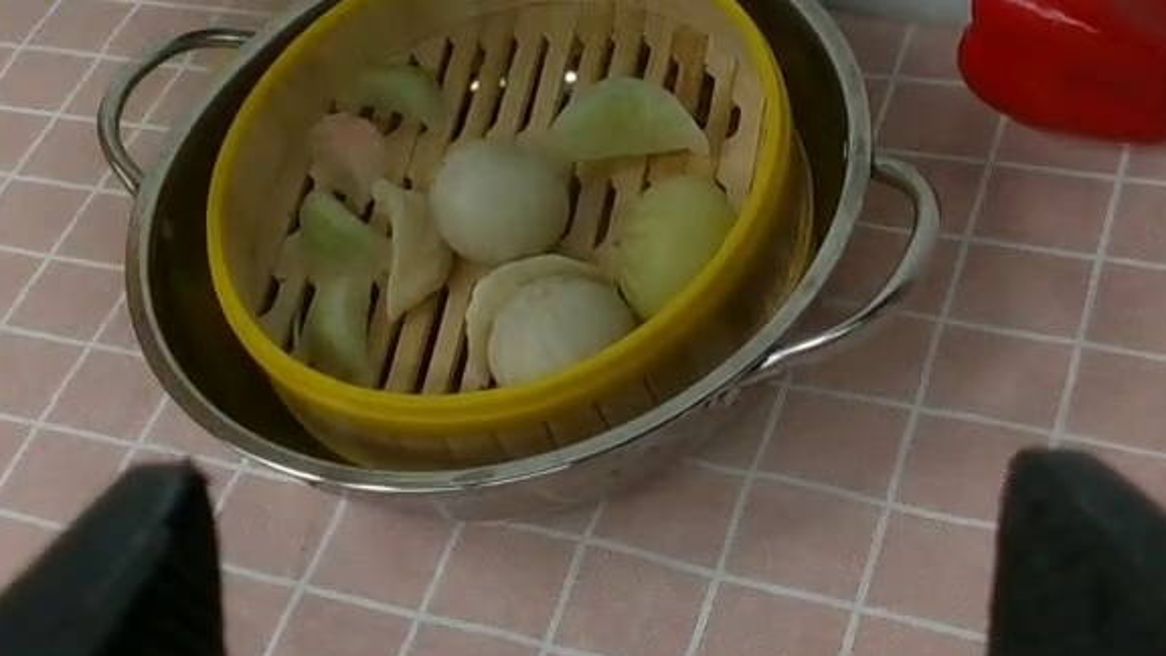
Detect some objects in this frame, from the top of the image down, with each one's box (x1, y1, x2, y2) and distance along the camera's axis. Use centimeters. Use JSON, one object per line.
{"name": "pale green dumpling", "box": [540, 77, 711, 164], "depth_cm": 69.2}
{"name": "pale green dumpling", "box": [615, 174, 737, 320], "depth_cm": 62.6}

